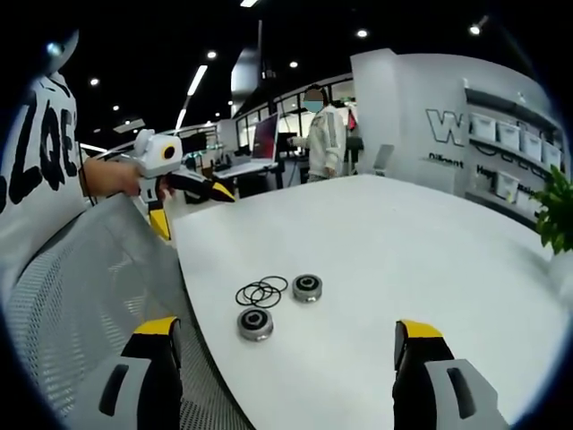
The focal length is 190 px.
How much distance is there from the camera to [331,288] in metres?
0.26

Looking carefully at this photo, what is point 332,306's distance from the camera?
0.23 metres

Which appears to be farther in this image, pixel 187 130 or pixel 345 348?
pixel 187 130

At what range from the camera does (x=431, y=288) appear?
23.1 cm

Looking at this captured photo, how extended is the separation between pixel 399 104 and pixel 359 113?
0.59 m

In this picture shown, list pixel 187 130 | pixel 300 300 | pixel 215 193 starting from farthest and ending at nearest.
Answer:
pixel 187 130, pixel 215 193, pixel 300 300

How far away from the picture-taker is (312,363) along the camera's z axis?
160 millimetres

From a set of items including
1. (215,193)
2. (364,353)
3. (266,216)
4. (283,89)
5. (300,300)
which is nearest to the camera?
(364,353)

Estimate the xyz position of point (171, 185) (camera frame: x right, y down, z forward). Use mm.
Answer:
(-212, -74, 290)

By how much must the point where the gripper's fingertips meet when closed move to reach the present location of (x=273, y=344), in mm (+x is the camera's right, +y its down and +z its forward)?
(-21, 71, 59)

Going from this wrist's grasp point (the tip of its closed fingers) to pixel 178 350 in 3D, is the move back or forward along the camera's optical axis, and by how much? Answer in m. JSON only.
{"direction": "back", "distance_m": 0.048}

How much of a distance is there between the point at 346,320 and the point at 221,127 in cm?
504.1

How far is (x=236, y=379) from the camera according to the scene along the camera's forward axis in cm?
14.1

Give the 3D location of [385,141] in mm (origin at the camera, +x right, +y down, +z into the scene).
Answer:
(1154, -1015, 1886)

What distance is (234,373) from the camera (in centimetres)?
14.8

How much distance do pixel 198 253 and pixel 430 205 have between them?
0.78 metres

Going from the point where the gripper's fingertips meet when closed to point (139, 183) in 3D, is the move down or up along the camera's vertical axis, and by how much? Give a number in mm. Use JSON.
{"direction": "up", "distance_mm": 137}

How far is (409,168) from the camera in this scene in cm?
175.5

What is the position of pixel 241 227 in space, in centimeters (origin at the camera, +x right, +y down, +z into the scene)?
(-12.1, 0.3, 47.1)

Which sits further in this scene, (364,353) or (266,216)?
(266,216)

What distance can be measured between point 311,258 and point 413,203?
522 millimetres

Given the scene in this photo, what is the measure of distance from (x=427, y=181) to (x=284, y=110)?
339.2 cm

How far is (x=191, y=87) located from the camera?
2.22 m

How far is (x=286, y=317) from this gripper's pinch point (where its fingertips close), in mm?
109

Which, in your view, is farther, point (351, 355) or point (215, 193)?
point (215, 193)

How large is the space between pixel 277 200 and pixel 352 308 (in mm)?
504

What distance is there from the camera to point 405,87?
1.42 m
